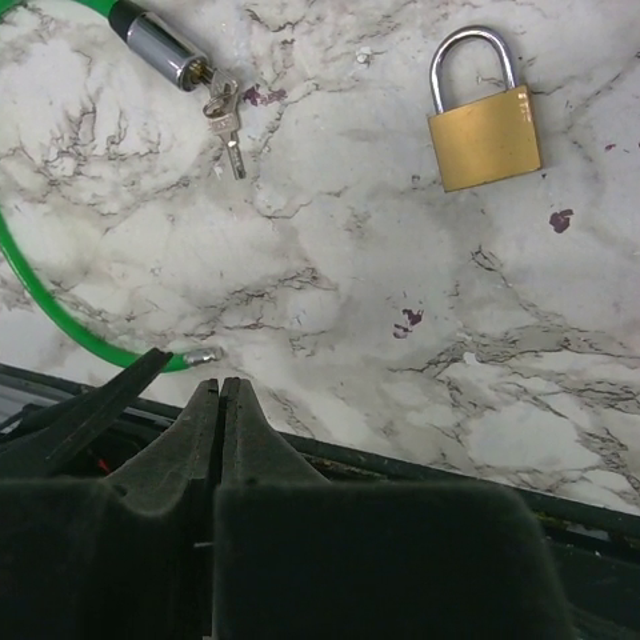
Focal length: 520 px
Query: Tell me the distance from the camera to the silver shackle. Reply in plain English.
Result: Looking through the camera, the silver shackle is about 19.1 cm away.
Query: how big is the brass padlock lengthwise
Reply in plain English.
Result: The real-world length of the brass padlock comes to approximately 5.7 cm.
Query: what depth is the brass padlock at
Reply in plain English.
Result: Looking through the camera, the brass padlock is about 19.5 cm away.
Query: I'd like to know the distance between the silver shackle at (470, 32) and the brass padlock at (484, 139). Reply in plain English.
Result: The brass padlock at (484, 139) lies at a distance from the silver shackle at (470, 32) of about 3.9 cm.
